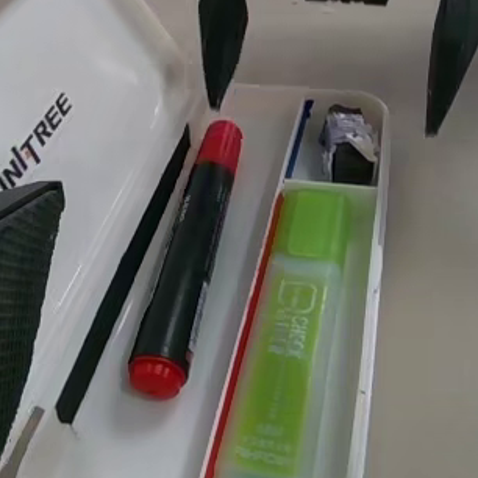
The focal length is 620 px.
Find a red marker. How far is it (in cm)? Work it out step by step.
Position in the image: (189, 260)
Edges: (167, 254), (213, 265)
Apparent size = √((213 − 167)² + (265 − 254)²) = 47 px
Actual size ≈ 1.7 cm
Distance from the camera = focal length × actual size ÷ apparent size = 620 × 1.7 ÷ 47 = 22.4 cm
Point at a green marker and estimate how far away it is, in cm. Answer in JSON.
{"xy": [285, 375], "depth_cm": 18.1}
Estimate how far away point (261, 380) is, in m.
0.182
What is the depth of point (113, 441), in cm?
17.6
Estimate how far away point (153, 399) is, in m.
0.186
